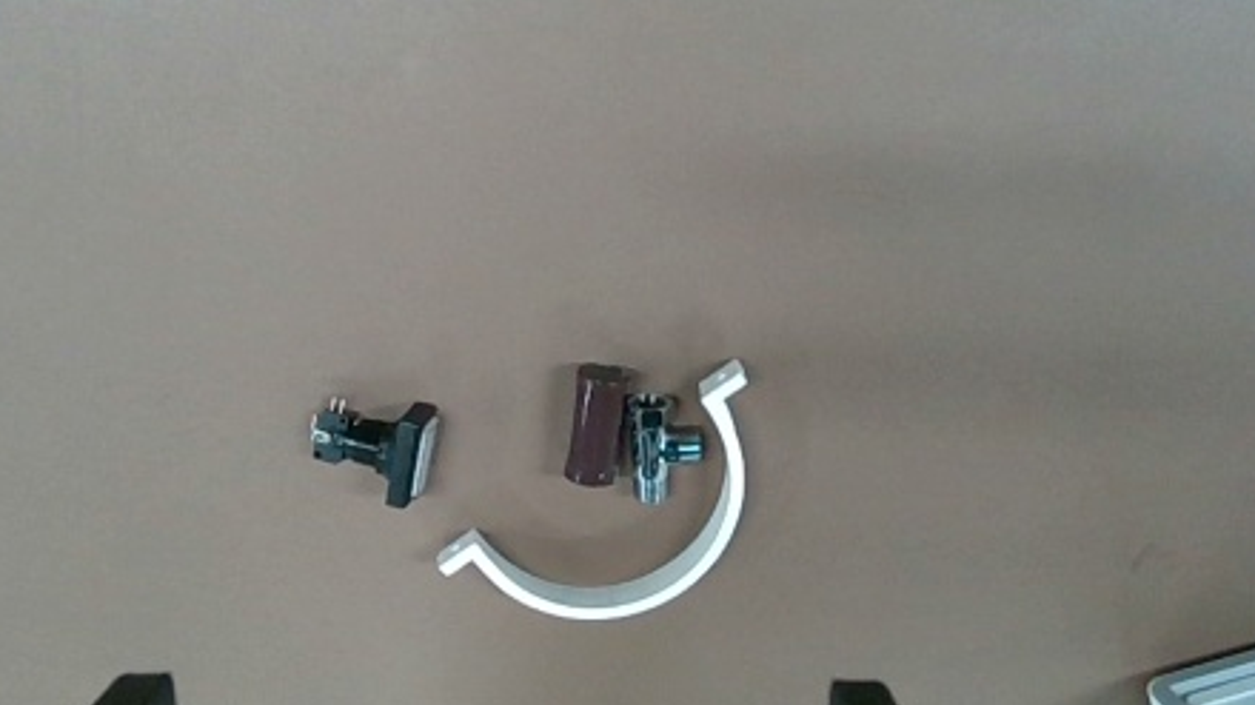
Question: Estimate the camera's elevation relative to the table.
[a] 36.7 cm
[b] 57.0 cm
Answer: [b]

